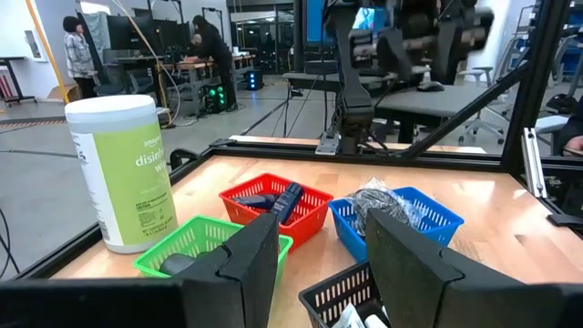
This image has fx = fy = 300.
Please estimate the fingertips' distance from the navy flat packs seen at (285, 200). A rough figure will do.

Roughly 15 inches.

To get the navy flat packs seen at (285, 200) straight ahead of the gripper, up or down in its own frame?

Down.

